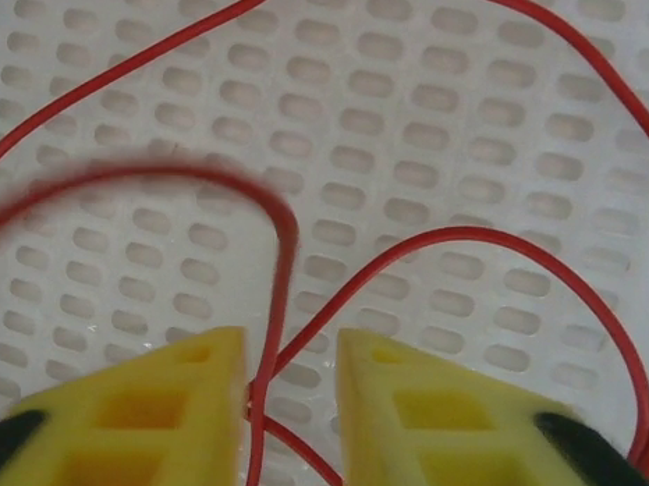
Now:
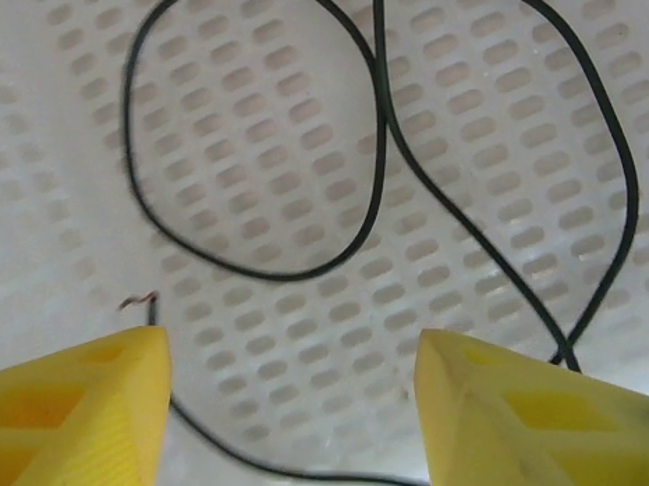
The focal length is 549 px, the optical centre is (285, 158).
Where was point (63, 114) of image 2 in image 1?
out of view
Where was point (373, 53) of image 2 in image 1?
out of view
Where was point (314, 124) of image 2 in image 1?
out of view
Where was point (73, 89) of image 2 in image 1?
out of view
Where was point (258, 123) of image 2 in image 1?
out of view
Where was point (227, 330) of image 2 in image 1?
out of view
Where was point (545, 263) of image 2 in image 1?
out of view
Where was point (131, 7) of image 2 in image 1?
out of view
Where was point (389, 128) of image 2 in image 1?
out of view
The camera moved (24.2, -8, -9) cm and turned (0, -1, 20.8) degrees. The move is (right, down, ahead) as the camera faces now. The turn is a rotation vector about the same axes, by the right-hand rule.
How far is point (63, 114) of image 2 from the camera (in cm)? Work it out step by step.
In image 1: out of view, so can't triangulate
Depth by eye ≈ 18.9 cm
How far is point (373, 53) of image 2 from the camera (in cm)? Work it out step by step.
In image 1: out of view, so can't triangulate
Depth by eye ≈ 17.4 cm
